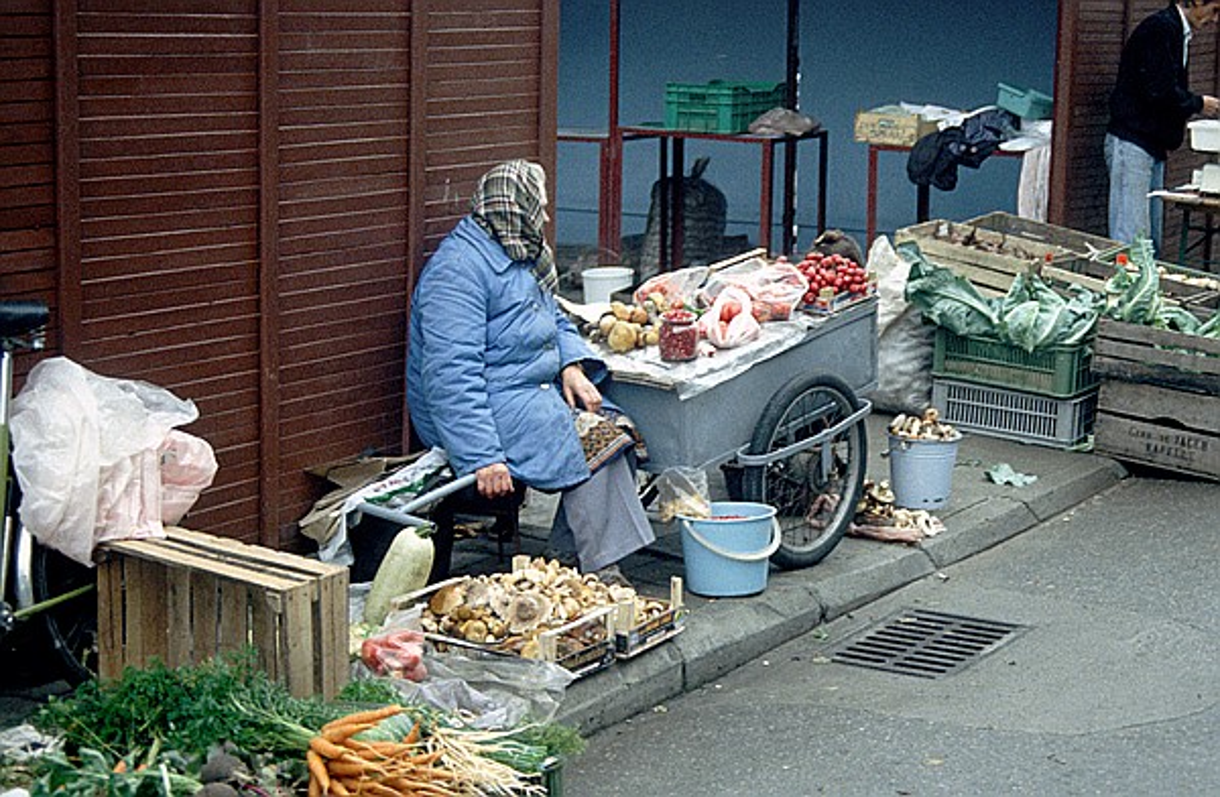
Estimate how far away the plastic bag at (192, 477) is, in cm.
638.3
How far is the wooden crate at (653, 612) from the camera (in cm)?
693.4
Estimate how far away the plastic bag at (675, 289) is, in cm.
866.4
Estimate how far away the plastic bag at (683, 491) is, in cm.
770.3
